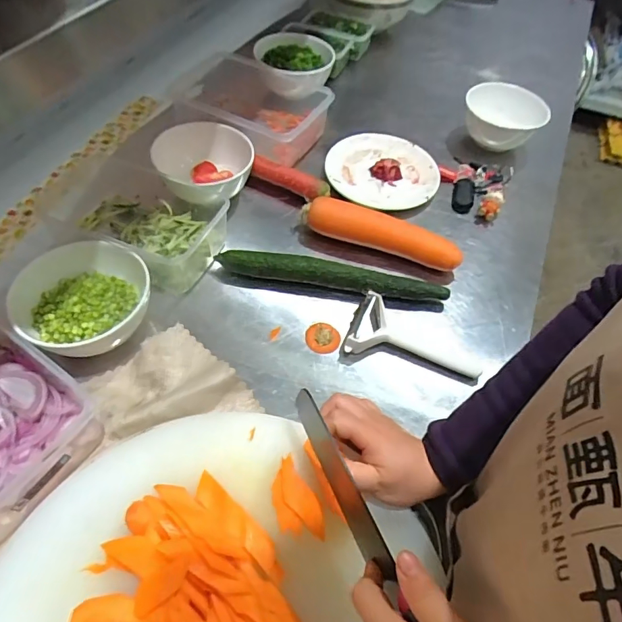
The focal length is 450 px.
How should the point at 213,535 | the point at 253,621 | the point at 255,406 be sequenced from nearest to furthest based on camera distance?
the point at 253,621 → the point at 213,535 → the point at 255,406

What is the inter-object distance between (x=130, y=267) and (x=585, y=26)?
1450 millimetres

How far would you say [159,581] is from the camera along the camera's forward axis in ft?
1.103

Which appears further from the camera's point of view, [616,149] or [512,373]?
[616,149]

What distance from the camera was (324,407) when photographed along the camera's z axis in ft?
1.383

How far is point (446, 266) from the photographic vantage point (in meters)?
0.589

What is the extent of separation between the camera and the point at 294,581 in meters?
0.368

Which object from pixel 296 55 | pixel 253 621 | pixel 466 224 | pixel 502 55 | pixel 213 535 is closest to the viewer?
pixel 253 621

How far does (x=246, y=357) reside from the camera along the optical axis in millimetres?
520

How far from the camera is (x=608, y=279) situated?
1.165 feet

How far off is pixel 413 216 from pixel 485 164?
0.171m

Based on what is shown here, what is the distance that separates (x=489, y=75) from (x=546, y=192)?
60.4cm

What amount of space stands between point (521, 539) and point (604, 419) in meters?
0.075

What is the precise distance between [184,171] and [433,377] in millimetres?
465

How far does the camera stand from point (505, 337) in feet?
1.822

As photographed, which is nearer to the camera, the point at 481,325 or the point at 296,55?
the point at 481,325

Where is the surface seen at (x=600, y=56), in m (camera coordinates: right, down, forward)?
(1.308, -1.151, 2.052)

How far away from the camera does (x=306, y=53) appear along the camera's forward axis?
83.8 centimetres

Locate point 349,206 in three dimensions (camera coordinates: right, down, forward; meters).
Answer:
(0.052, -0.140, 0.608)

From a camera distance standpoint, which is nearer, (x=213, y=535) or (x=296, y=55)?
(x=213, y=535)

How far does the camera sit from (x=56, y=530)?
381 millimetres

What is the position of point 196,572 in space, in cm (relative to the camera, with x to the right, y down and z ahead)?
(-8.6, 19.6, 33.9)

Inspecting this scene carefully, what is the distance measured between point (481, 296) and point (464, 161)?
277 millimetres
